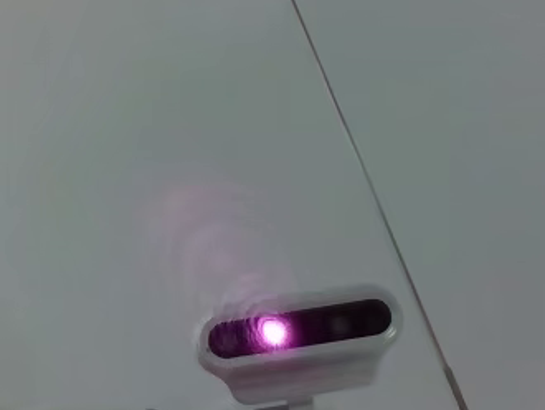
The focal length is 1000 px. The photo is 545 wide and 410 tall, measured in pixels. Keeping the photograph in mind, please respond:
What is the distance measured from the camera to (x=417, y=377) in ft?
2.705

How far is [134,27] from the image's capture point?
32.91 inches

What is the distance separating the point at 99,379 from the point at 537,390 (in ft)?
1.188

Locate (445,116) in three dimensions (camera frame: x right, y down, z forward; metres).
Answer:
(0.142, -0.072, 0.834)

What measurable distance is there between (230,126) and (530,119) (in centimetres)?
24.7

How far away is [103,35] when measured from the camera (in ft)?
2.742

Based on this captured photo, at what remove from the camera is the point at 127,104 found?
0.833 meters

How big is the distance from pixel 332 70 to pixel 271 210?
0.413 ft

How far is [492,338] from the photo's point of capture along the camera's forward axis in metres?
0.827

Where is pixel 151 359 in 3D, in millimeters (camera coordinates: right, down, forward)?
(-101, 129, 823)

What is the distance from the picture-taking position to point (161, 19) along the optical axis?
836 millimetres

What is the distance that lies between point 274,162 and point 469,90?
170 mm

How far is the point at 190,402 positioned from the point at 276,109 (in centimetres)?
25.3

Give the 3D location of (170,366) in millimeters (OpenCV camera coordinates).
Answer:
(-84, 134, 823)

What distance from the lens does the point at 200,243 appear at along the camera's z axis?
0.828 meters

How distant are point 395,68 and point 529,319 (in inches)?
9.24

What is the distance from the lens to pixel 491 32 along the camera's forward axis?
0.837 m

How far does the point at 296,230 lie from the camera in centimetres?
82.8
